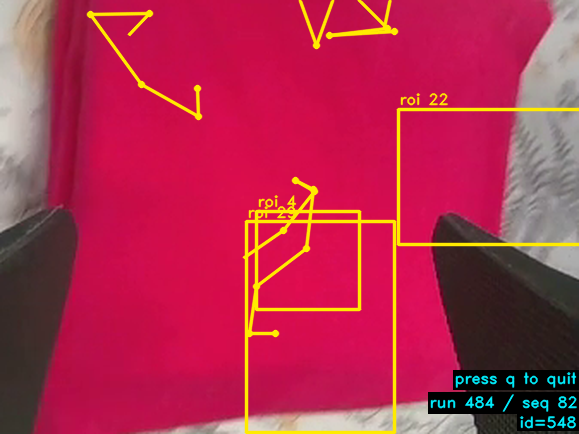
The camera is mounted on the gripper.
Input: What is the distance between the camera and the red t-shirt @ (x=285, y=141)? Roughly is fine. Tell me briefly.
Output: It's 11 in away.
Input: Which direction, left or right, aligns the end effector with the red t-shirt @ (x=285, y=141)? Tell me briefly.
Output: I'm going with right.
